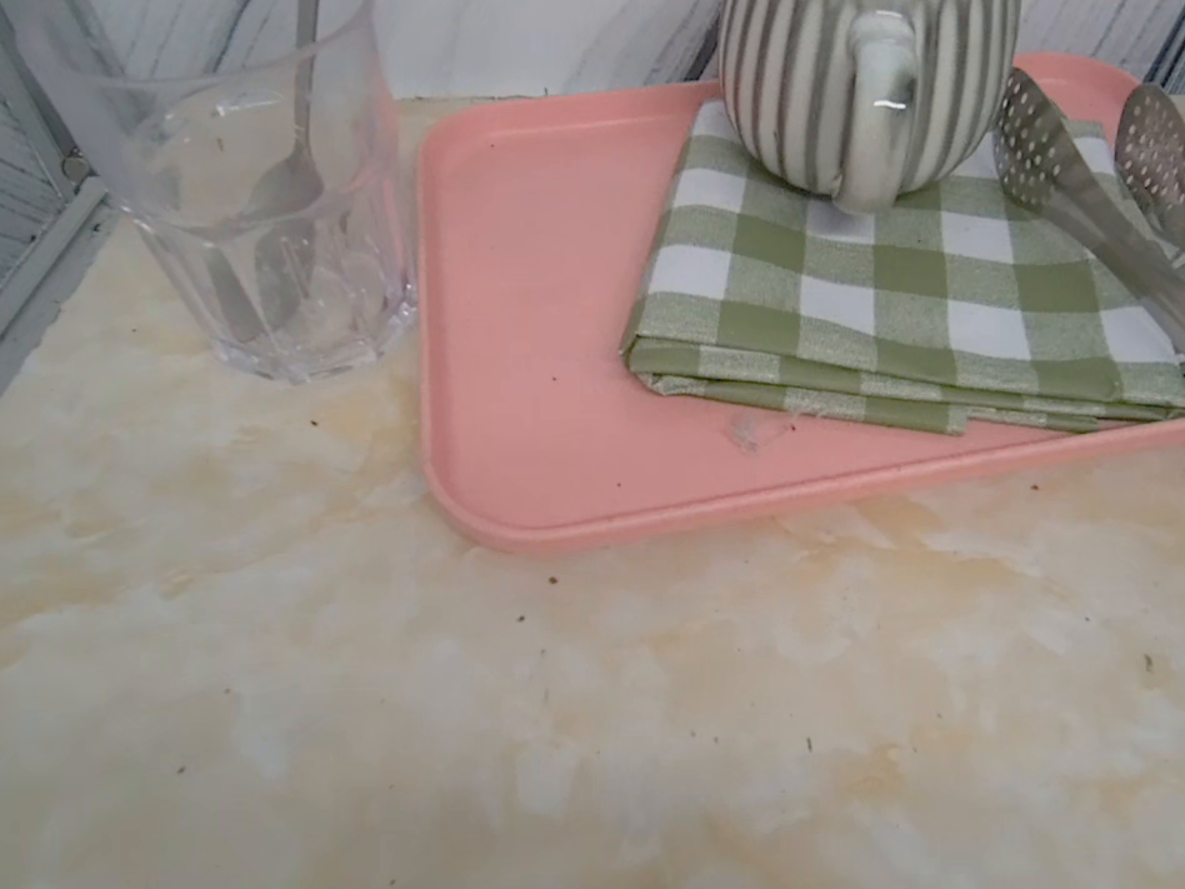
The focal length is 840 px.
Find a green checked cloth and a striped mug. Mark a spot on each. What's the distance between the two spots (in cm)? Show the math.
Green checked cloth: pixel (930, 315), depth ≈ 26.3 cm
Striped mug: pixel (855, 133), depth ≈ 24.5 cm
Gap across the image ≈ 5.3 cm
Depth gap = 26.3 - 24.5 = 1.8 cm
Straight-line distance = sqrt(gap across the image^2 + depth gap^2) = sqrt(5.3^2 + 1.8^2) = 5.6 cm
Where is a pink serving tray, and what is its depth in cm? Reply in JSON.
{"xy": [573, 460], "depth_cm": 23.5}
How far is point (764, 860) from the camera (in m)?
0.17
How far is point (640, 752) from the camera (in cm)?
18.8
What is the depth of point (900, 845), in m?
0.18
